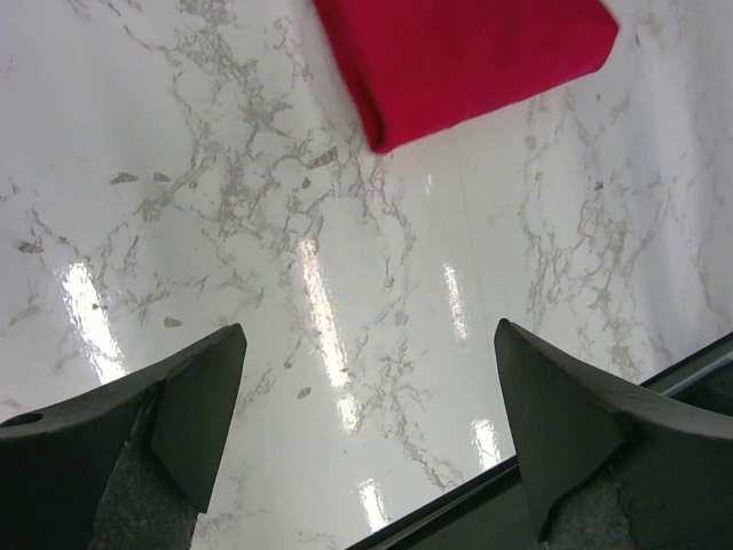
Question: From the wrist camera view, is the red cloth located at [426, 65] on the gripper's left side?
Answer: No

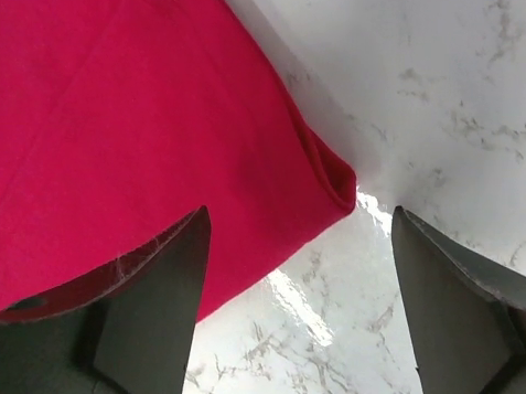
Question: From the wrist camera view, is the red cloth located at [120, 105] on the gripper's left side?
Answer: Yes

